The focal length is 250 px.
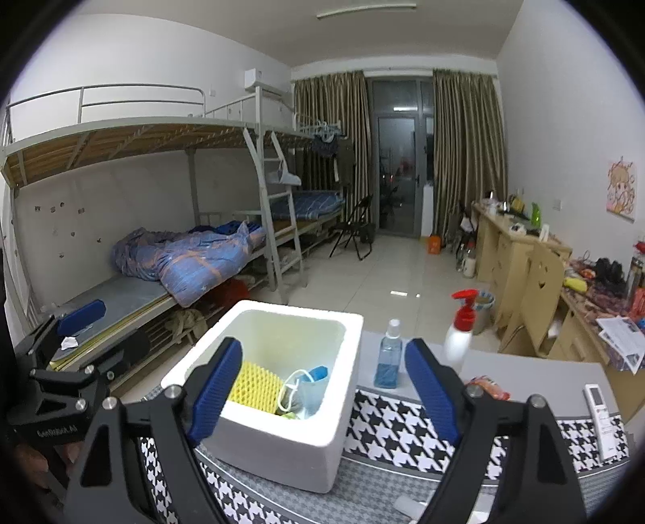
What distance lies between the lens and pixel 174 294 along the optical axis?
1232mm

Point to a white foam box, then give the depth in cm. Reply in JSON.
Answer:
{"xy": [282, 456], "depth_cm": 16.9}

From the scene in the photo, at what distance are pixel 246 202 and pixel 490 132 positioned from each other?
140.73 inches

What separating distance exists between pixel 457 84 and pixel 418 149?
4.169 ft

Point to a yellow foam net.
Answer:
(253, 387)

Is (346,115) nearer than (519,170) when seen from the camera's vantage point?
No

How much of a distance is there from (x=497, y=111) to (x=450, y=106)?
0.724 meters

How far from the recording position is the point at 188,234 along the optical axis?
187.8 cm

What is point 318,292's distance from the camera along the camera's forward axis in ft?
7.437

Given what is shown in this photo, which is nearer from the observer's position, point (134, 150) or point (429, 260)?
point (134, 150)

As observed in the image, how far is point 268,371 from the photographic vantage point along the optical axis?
0.317 metres

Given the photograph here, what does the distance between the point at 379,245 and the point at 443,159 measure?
1602mm

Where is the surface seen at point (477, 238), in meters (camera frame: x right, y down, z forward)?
(1.770, -0.414, 2.411)

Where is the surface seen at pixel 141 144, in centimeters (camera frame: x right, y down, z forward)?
(-137.4, -99.2, 129.7)

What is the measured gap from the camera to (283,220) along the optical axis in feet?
9.499

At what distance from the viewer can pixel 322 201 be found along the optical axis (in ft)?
11.092

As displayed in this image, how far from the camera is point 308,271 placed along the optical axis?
2.707m

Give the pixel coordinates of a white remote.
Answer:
(602,419)

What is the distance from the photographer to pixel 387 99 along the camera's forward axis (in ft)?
9.914

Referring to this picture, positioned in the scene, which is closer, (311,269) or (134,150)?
(134,150)
